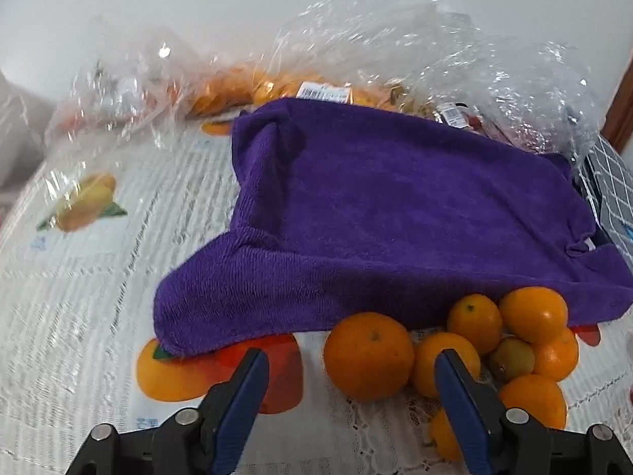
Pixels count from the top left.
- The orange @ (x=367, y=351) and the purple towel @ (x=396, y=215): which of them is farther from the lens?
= purple towel
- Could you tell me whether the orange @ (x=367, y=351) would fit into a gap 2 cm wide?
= No
